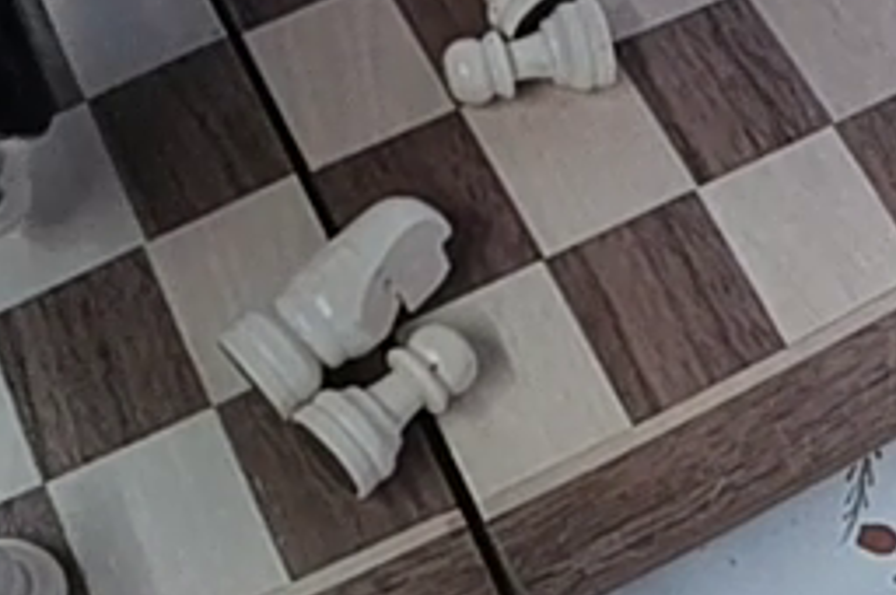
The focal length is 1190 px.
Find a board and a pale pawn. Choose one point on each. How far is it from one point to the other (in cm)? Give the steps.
Board: pixel (845, 194), depth ≈ 18.6 cm
Pale pawn: pixel (572, 47), depth ≈ 18.6 cm
Difference in the image plane ≈ 5.4 cm
Depth difference = 18.6 - 18.6 = 0.0 cm
Distance = √(difference in the image plane² + depth difference²) = √(5.4² + 0.0²) = 5.4 cm
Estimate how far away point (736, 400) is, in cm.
17.8
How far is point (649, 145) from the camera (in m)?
0.19
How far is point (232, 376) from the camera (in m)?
0.19
